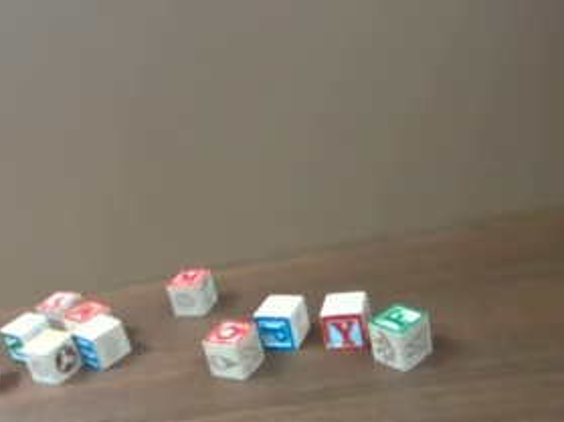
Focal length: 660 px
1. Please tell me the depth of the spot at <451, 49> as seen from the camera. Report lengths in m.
Roughly 0.563 meters from the viewpoint.
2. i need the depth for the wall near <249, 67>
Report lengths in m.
0.573 meters, roughly.
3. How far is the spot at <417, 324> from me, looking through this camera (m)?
That's 0.422 meters.
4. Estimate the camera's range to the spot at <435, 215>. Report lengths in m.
That's 0.614 meters.
